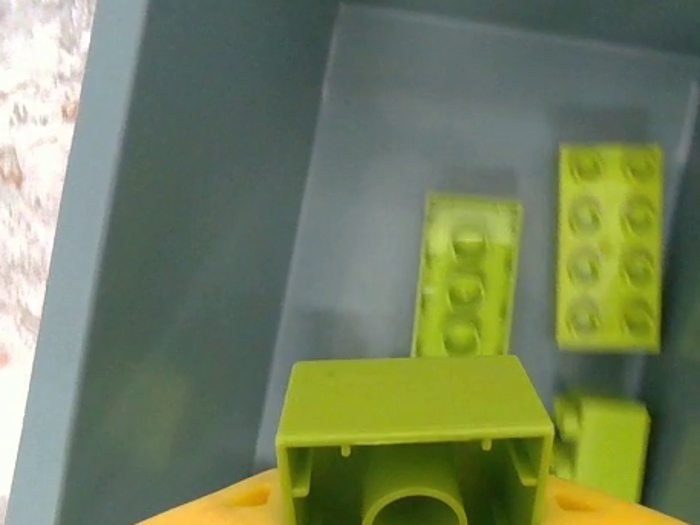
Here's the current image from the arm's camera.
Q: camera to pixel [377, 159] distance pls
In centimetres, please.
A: 21.5 cm
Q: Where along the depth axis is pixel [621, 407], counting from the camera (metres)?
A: 0.169 m
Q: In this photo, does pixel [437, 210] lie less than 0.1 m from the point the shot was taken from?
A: no
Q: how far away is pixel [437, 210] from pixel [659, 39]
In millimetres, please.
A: 93 mm
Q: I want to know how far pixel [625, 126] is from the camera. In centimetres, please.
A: 20.0 cm
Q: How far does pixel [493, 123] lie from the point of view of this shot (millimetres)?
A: 208 mm
